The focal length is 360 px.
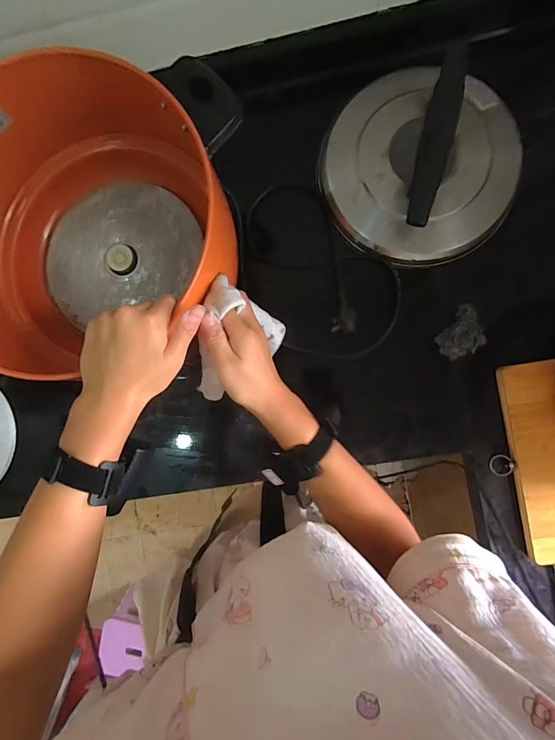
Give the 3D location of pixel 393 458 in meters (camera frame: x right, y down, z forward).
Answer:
(0.175, 0.134, 0.549)

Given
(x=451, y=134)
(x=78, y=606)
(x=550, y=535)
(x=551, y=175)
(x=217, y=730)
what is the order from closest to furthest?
(x=217, y=730), (x=78, y=606), (x=451, y=134), (x=550, y=535), (x=551, y=175)

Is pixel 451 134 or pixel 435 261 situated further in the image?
pixel 435 261

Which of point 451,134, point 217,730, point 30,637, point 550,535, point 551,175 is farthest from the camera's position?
point 551,175

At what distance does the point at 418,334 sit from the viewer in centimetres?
54.5

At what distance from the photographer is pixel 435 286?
0.529m

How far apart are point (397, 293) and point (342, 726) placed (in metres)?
0.480

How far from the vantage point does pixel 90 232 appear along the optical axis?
19.08 inches

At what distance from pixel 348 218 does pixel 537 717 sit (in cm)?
52.7

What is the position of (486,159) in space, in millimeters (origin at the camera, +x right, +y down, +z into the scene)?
(289, -290, 501)

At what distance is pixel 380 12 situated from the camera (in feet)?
1.613

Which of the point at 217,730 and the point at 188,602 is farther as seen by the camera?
the point at 188,602

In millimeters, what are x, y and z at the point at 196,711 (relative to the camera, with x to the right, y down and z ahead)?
(-42, 179, 190)

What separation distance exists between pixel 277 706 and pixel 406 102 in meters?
0.639

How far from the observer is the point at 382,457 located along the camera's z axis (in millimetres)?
551

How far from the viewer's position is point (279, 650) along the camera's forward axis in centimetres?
20.4

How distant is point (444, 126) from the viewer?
1.471 ft

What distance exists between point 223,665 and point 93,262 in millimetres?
469

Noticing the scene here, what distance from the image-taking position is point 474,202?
1.638ft

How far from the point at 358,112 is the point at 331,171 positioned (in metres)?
0.084

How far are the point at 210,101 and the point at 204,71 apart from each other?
0.028 m

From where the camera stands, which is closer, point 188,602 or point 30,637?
point 30,637

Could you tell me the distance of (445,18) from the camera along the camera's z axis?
0.525 meters
